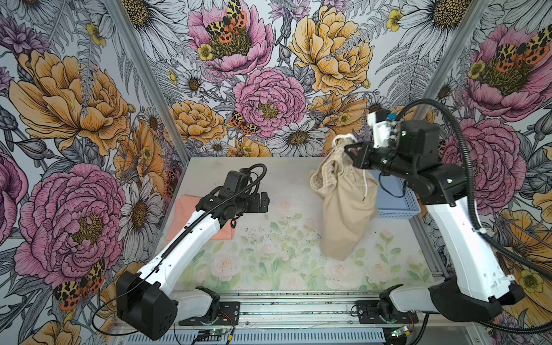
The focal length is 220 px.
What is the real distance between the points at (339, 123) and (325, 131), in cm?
8.0
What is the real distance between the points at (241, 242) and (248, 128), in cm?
56.3
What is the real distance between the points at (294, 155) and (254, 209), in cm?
63.4
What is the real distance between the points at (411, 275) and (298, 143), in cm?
78.7
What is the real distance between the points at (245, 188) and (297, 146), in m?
0.730
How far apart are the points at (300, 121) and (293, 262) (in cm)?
66.1
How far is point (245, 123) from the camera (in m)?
1.096
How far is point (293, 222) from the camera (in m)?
0.988
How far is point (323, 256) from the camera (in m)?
0.888
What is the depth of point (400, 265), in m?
0.862
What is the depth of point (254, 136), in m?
1.157
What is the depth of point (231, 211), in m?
0.561
